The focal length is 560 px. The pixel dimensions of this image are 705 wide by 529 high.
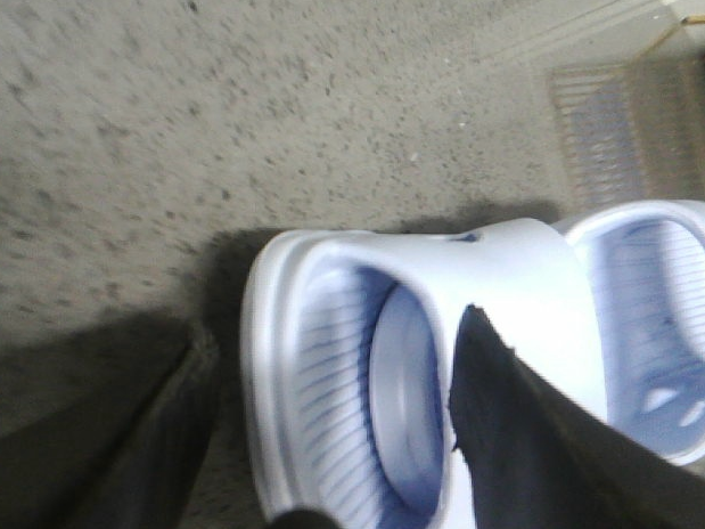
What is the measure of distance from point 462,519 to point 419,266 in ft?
0.21

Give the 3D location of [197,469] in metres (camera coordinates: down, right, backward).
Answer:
(0.040, -0.030, -0.111)

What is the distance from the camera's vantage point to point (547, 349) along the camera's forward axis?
163 millimetres

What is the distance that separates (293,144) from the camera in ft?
0.58

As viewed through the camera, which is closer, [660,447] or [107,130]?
[107,130]

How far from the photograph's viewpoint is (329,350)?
5.39 inches

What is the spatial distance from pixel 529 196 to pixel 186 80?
0.23m

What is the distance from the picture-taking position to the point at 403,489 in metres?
0.15

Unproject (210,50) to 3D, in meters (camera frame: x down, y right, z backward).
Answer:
(-0.061, -0.041, -0.157)

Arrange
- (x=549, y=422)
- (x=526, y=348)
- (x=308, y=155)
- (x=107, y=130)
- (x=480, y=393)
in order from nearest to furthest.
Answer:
1. (x=549, y=422)
2. (x=480, y=393)
3. (x=107, y=130)
4. (x=526, y=348)
5. (x=308, y=155)

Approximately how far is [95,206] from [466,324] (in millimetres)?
86

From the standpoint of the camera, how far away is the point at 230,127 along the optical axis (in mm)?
159

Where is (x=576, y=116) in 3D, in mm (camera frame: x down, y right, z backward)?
(-112, 170, -423)

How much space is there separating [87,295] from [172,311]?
0.068 feet

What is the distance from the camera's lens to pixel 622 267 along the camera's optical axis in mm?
262

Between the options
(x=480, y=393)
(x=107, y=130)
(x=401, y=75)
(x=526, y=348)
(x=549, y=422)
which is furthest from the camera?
(x=401, y=75)

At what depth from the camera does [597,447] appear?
76 millimetres

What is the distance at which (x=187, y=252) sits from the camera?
5.59 inches

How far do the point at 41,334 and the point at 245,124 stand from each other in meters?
0.08

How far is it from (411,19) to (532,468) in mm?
217

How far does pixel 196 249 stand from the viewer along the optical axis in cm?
14.4

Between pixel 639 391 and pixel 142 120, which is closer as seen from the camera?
pixel 142 120
